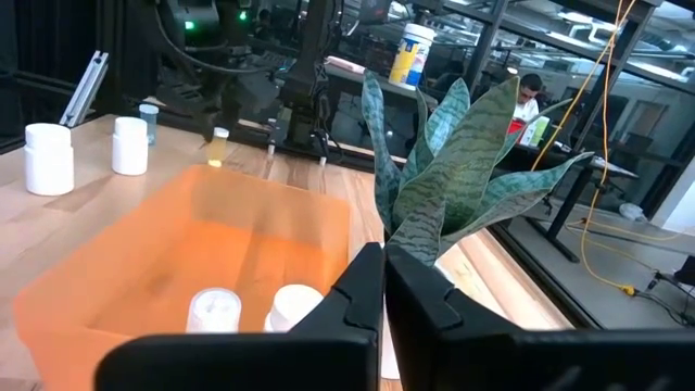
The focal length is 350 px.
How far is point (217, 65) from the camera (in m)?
0.455
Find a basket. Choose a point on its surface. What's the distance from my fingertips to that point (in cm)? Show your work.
Where the fingertips would meet: at (387, 256), depth ≈ 10.9 cm
Basket: at (129, 261), depth ≈ 29.8 cm
Forward = object depth - fingertip depth = 29.8 - 10.9 = 18.9 cm
Right of the fingertips ≈ -20.1 cm
Down from the fingertips ≈ 3.7 cm
Distance = sqrt(forward^2 + right^2 + down^2) = sqrt(18.9^2 + (-20.1)^2 + 3.7^2) = 27.8 cm
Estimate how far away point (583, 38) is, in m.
3.205
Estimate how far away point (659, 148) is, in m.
3.417
